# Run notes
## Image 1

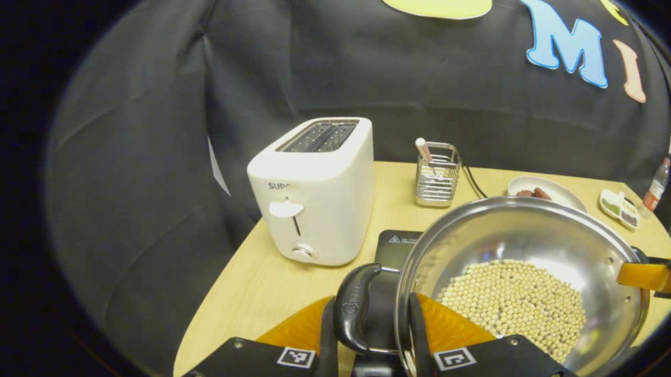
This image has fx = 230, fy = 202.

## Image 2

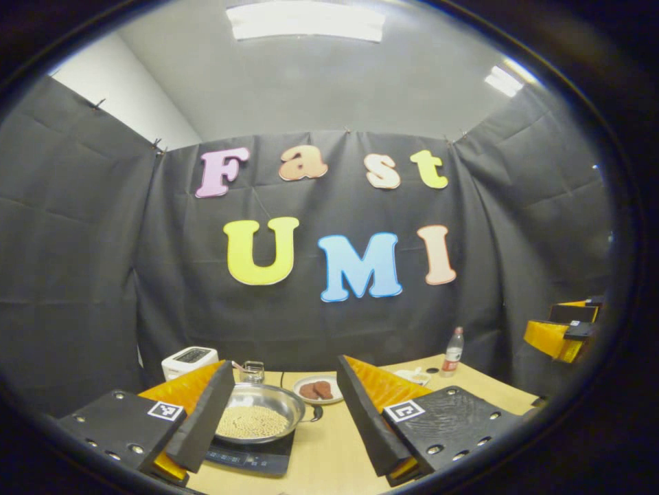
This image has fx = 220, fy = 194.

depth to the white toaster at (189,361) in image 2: 0.49 m
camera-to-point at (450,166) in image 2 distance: 1.24 m
